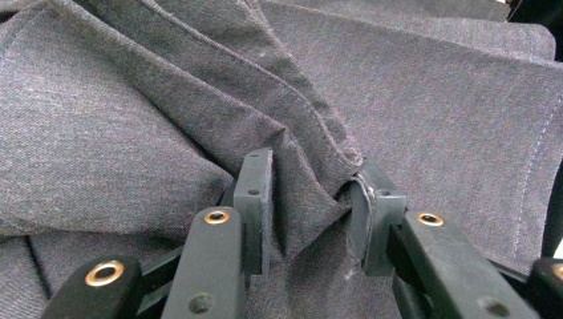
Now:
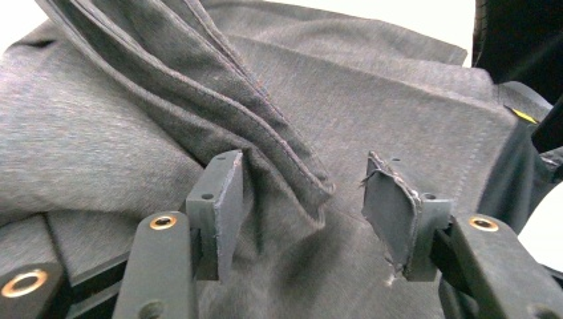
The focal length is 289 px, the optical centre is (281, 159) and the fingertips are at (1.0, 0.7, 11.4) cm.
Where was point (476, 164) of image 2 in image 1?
[547, 139]
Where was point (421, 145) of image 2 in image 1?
[478, 120]
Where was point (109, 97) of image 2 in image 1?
[101, 82]
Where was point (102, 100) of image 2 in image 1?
[94, 86]
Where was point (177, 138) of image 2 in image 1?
[192, 134]
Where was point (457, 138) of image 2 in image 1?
[523, 109]
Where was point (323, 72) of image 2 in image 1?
[352, 36]
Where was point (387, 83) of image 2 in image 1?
[434, 44]
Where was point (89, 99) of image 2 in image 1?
[76, 85]
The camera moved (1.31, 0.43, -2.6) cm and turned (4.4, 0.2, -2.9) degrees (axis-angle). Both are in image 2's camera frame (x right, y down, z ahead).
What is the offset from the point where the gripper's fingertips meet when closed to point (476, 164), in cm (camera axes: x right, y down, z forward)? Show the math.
Match in image 1: (547, 139)
Lens distortion: small
Corrected for the turn = (547, 139) rotated by (-4.4, -0.2, 2.9) degrees = (545, 175)
Parallax in x = 545 - 476 = 69 px
Pixels from centre = 545 - 281 = 264 px
Depth = (focal length · move right - pixels from centre · move ahead) / parallax = (289 · 1.31 - 264 · (-2.6)) / 69 = (378.59 - (-686.4)) / 69 = 1064.99 / 69 = 15.4 cm
Right of the camera = (x - centre x) · depth / focal length = (476 - 281) · 15.4 / 289 = 10.4 cm
Down from the camera = (y - centre y) · depth / focal length = (164 - 159) · 15.4 / 289 = 0.3 cm
Offset = (right, down, depth) - fingertips = (10.4, 0.3, 15.4) - (1.0, 0.7, 11.4) = (9.4, -0.4, 4.0) cm
Would closing now pinch that exact spot? no
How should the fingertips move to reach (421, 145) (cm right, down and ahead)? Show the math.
Match in image 1: (478, 120)
Lens distortion: small
Corrected for the turn = (478, 120) rotated by (-4.4, -0.2, 2.9) degrees = (476, 152)
Parallax in x = 476 - 421 = 55 px
Pixels from centre = 476 - 281 = 195 px
Depth = (focal length · move right - pixels from centre · move ahead) / parallax = (289 · 1.31 - 195 · (-2.6)) / 55 = (378.59 - (-507)) / 55 = 885.59 / 55 = 16.1 cm
Right of the camera = (x - centre x) · depth / focal length = (421 - 281) · 16.1 / 289 = 7.8 cm
Down from the camera = (y - centre y) · depth / focal length = (145 - 159) · 16.1 / 289 = -0.8 cm
Offset = (right, down, depth) - fingertips = (7.8, -0.8, 16.1) - (1.0, 0.7, 11.4) = (6.8, -1.5, 4.7) cm
Would closing now pinch that exact spot? no
